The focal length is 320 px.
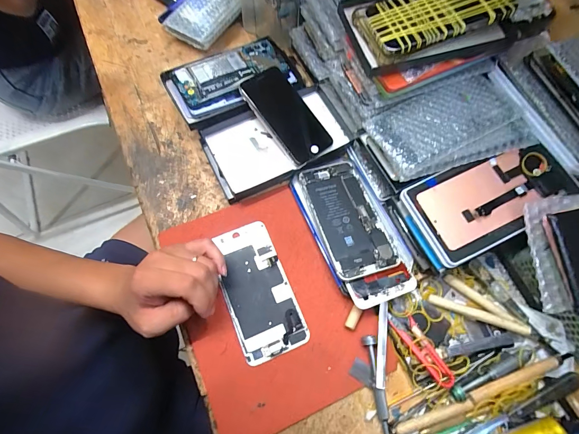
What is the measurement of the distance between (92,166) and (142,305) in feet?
3.615

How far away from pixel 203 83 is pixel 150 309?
0.289 m

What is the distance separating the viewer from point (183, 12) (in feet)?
1.547

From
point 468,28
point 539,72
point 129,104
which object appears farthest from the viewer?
point 129,104

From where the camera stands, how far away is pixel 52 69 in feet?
2.122

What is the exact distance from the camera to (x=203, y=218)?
0.401 meters

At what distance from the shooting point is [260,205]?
41.1 cm

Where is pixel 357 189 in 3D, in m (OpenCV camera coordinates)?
(0.088, -0.035, 0.409)

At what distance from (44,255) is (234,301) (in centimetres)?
22.5

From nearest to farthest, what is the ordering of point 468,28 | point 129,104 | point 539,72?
point 468,28 < point 539,72 < point 129,104

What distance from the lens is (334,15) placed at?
377 mm

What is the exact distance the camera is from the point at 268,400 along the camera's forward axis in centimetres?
33.1

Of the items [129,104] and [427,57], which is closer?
[427,57]

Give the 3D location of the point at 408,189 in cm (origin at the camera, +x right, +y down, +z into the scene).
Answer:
(13.6, -3.2, 36.3)

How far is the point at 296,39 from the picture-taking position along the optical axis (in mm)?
464

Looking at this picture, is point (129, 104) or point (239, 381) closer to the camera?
point (239, 381)

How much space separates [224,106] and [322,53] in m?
0.151

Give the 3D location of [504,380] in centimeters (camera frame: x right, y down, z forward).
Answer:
(22.5, 17.1, 33.0)

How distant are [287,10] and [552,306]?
484 mm

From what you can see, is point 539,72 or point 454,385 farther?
point 539,72

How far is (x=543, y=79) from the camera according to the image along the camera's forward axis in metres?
0.367

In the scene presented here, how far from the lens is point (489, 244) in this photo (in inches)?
13.33

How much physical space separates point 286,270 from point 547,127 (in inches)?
13.66
